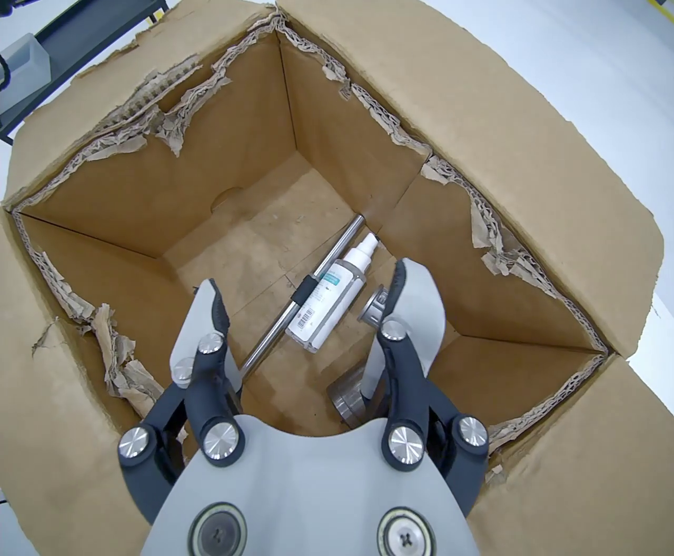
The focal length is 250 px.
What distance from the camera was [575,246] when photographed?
0.13m

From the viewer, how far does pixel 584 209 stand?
14.1cm

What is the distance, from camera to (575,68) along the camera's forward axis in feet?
1.15

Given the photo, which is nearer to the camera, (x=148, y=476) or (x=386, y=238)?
(x=148, y=476)

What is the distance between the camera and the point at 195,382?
75 mm

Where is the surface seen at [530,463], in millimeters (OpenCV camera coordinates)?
(102, 95, 112)

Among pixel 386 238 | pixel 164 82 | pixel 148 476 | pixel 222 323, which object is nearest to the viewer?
pixel 148 476

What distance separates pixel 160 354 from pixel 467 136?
25.7 cm

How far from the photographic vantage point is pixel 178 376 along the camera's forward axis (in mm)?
82

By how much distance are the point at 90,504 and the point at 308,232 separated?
0.27m

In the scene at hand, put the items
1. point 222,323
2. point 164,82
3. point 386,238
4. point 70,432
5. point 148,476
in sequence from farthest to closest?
1. point 386,238
2. point 164,82
3. point 70,432
4. point 222,323
5. point 148,476

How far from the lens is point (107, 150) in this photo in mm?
166

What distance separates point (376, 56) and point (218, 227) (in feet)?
0.77

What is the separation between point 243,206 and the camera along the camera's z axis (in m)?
0.31

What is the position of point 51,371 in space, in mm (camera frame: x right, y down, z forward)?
(-146, 56, 130)

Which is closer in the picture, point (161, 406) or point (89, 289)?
point (161, 406)

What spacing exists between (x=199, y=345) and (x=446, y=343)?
25.9 centimetres

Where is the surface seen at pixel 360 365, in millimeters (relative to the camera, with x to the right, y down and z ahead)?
(36, 93, 244)

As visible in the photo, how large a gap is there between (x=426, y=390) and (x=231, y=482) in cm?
5.4

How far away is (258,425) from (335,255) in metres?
0.23

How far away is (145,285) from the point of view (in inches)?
9.33

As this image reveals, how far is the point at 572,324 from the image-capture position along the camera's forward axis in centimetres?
12.7

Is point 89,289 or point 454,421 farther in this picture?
point 89,289
